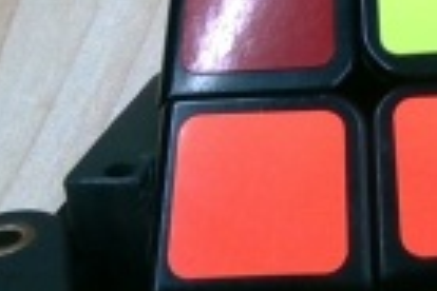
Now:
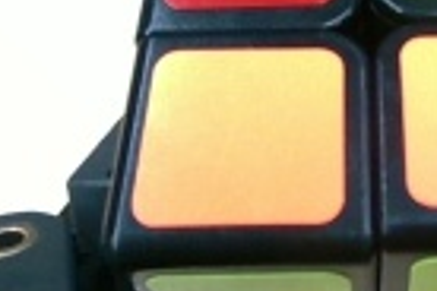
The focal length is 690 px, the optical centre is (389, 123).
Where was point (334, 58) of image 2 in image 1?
moved
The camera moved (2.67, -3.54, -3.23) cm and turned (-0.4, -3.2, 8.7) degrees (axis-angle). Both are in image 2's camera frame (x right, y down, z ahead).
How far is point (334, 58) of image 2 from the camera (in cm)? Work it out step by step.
Match in image 1: it moved, so can't triangulate
Estimated depth: about 5.6 cm
